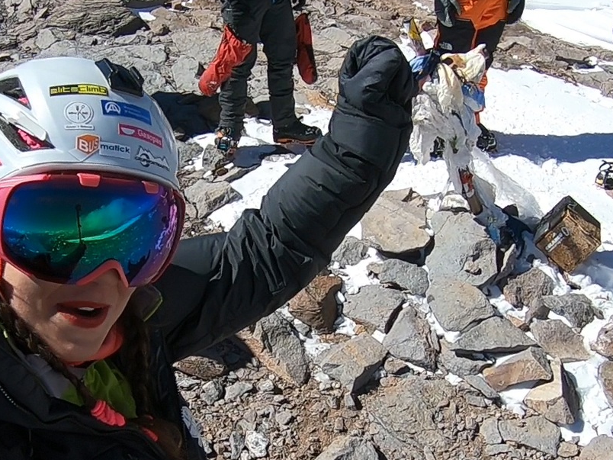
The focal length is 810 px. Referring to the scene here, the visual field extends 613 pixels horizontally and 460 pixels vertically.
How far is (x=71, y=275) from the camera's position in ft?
6.15

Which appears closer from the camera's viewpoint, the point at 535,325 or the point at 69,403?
the point at 69,403

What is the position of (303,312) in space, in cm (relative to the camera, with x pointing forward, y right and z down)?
(598, -3, 62)

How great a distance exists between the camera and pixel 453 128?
22.5ft

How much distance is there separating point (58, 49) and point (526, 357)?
7410 mm

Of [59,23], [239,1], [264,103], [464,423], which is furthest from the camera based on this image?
[59,23]

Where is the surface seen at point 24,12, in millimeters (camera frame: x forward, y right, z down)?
(12371, -4302, -3260)

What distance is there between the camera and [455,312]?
6.09m

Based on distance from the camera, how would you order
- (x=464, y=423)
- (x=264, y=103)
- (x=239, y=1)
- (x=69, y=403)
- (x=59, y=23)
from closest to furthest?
(x=69, y=403)
(x=464, y=423)
(x=239, y=1)
(x=264, y=103)
(x=59, y=23)

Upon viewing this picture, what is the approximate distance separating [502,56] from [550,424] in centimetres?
625

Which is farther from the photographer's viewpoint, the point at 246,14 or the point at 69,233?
the point at 246,14

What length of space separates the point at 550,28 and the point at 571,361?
802cm

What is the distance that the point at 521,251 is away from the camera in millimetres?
6755

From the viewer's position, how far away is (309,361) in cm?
577

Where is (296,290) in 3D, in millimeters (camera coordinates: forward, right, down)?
(2708, -36, 206)

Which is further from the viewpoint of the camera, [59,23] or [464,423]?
[59,23]

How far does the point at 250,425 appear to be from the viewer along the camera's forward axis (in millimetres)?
5264

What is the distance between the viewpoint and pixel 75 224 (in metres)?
1.87

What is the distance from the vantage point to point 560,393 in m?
5.60

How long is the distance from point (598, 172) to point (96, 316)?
684cm

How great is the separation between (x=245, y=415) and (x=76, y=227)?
12.1ft

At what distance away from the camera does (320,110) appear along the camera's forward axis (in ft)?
29.1

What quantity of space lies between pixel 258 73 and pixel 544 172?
3.73 m
